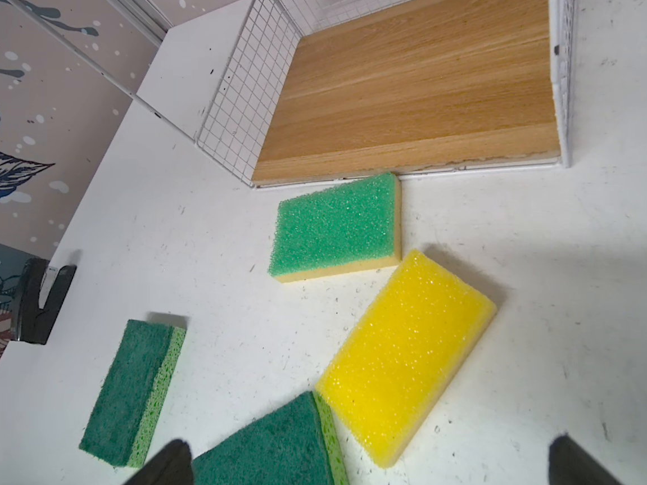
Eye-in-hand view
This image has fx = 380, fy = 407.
Which horizontal side of the robot's hand does the yellow sponge at pixel column 414, row 337 occupy in the photo?
1. right
2. left
1. right
The yellow sponge at pixel column 414, row 337 stays where it is. Does the dark green sponge at pixel column 118, row 435 need to be moved left or right to reach it?
1. right
2. left
1. right
Starting at the dark green sponge at pixel column 118, row 435 in the picture, would you move down or up to reach the yellow sponge at pixel column 414, row 337?
1. up
2. down
1. up
